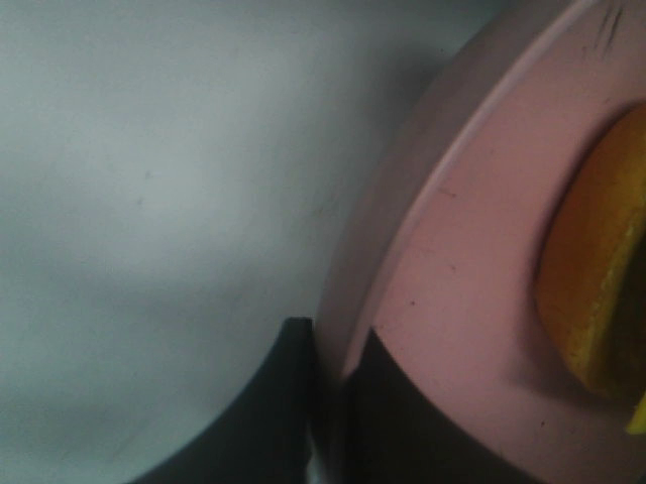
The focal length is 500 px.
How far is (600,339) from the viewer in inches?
5.57

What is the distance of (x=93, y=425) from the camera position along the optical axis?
0.603ft

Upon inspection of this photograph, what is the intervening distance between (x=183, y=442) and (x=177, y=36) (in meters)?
0.16

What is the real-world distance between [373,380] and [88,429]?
5.60 inches

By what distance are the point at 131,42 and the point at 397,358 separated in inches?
4.75

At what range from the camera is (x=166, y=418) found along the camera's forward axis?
0.657 ft

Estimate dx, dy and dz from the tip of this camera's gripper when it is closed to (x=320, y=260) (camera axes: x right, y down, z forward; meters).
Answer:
(-0.001, -0.014, 0.100)

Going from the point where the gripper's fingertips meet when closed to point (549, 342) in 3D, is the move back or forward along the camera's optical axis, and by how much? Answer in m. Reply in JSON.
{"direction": "forward", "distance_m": 0.037}

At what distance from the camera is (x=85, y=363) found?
0.17 metres

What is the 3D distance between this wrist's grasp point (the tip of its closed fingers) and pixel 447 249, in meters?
0.04

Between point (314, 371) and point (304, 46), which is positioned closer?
point (314, 371)

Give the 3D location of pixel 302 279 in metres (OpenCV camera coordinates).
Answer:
(-0.009, 0.025, 0.218)

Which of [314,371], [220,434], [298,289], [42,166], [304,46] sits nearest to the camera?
[220,434]

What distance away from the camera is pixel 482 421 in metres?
0.15

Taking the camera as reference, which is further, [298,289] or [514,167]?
[298,289]

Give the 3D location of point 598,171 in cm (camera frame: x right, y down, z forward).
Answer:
(7.5, -1.4, 13.8)

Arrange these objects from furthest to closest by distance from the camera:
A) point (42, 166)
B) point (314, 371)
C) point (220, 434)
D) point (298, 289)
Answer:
point (298, 289)
point (42, 166)
point (314, 371)
point (220, 434)

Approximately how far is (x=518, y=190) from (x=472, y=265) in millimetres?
23

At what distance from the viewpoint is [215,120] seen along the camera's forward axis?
17.5 cm

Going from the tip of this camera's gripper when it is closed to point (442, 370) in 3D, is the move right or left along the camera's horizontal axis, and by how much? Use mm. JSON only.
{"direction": "right", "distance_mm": 33}

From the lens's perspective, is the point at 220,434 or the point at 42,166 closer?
the point at 220,434

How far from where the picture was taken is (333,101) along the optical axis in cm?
20.0

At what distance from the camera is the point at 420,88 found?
225 millimetres

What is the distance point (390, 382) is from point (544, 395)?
100 millimetres

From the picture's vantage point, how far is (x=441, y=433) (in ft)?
0.23

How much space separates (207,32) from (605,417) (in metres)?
0.18

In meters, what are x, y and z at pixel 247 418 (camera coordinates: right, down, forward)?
(-0.011, 0.029, 0.075)
